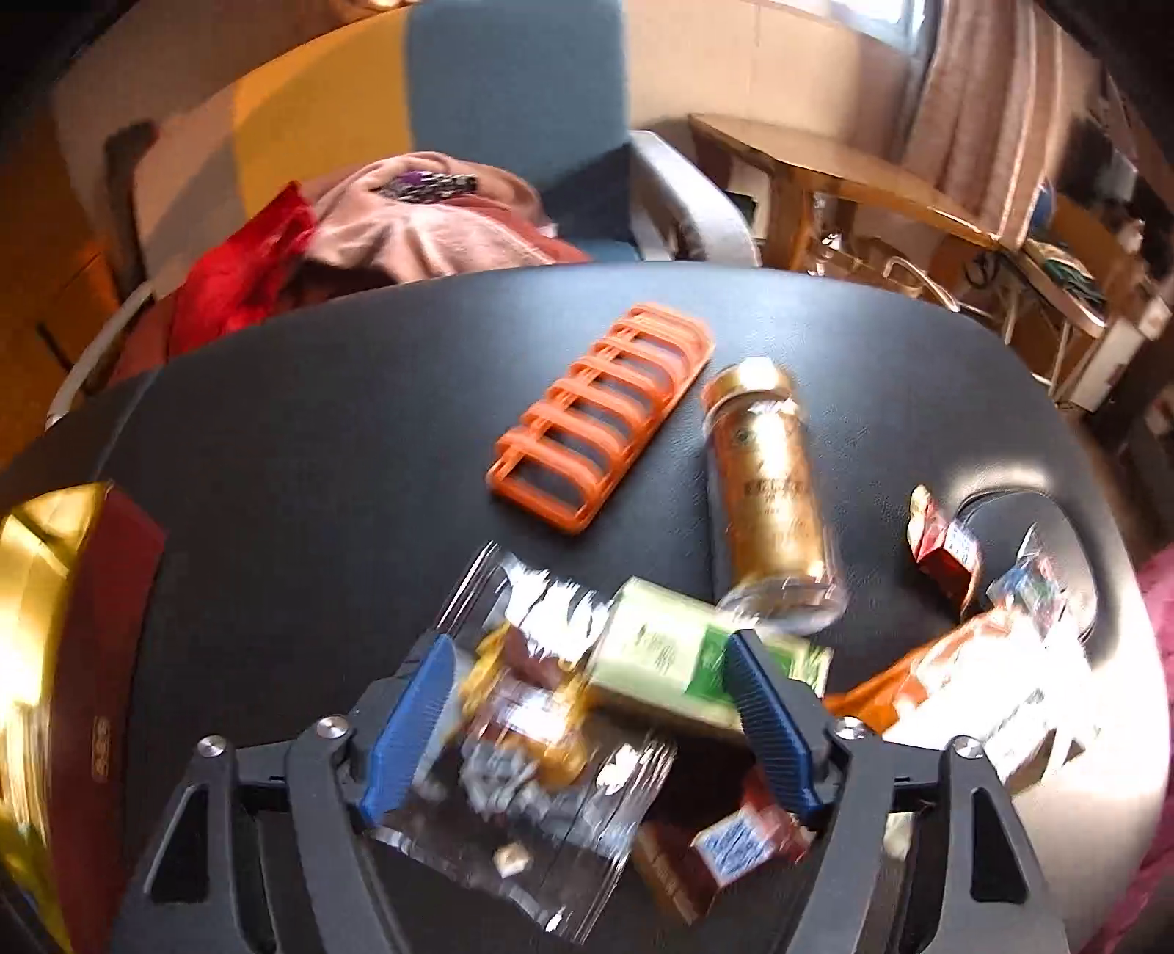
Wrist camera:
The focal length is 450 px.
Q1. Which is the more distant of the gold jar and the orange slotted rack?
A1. That's the orange slotted rack.

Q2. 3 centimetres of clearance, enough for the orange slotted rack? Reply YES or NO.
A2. NO

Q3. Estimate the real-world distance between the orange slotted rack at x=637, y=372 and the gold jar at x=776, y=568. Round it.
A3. I get 11 centimetres.

